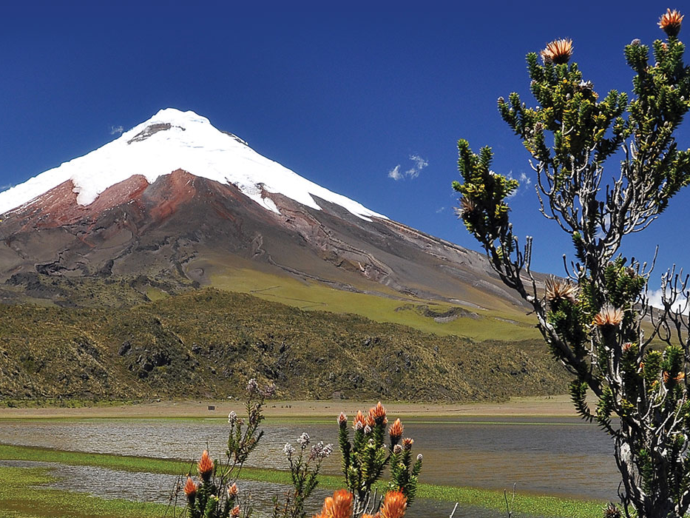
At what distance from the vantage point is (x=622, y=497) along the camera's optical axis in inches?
177

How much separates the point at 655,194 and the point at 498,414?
185 ft

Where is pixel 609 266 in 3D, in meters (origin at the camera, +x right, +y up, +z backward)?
(1.50, -0.04, -4.46)

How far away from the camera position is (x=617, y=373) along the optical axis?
4268 millimetres

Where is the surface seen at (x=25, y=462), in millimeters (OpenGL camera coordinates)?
(-10291, -6552, -25896)

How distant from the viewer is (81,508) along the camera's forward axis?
1699 centimetres

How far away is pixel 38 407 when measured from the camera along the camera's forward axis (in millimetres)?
56293

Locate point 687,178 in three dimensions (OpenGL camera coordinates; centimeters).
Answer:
(214, 50, -488)

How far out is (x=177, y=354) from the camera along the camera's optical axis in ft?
236

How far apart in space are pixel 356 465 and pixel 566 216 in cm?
209

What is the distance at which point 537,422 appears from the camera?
51722 millimetres

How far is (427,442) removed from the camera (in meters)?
35.2

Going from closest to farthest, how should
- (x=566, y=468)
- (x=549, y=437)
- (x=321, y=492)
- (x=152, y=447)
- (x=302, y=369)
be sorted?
(x=321, y=492) → (x=566, y=468) → (x=152, y=447) → (x=549, y=437) → (x=302, y=369)

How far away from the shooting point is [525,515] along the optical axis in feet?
55.0

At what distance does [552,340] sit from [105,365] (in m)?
67.9

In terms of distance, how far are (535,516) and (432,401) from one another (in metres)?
55.6

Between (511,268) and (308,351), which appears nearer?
(511,268)

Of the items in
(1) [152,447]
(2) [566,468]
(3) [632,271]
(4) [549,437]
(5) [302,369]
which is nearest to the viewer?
(3) [632,271]

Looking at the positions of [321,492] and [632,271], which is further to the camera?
[321,492]

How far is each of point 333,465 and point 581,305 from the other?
22.9 meters

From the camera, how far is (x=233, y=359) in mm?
73921

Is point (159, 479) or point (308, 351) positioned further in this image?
point (308, 351)

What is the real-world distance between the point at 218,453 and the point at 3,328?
4827cm
